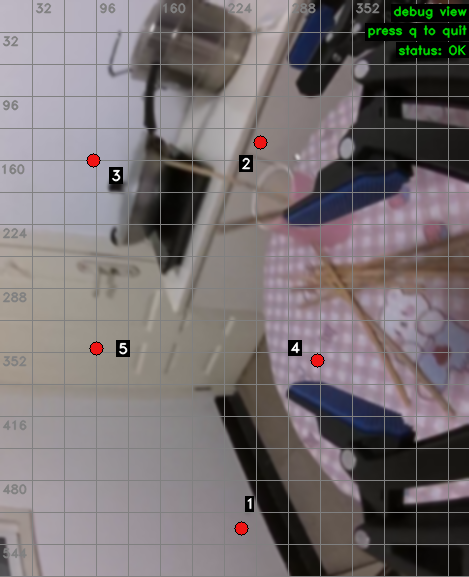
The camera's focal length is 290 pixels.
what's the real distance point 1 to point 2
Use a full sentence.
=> Point 1 and point 2 sit about 163.2 cm from each other.
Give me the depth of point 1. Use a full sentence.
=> In this image, the depth of point 1 is roughly 114.0 cm.
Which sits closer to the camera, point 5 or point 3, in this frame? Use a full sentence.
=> Point 5 and point 3 differ in depth, and the closer of them is point 3.
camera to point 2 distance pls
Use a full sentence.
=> Relative to the camera, point 2 sits at a depth of 53.2 cm.
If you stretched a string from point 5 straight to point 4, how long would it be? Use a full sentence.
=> The direct distance between point 5 and point 4 works out to 121.1 cm.
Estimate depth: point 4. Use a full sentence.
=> Point 4 lies at roughly 38.4 cm from the camera.
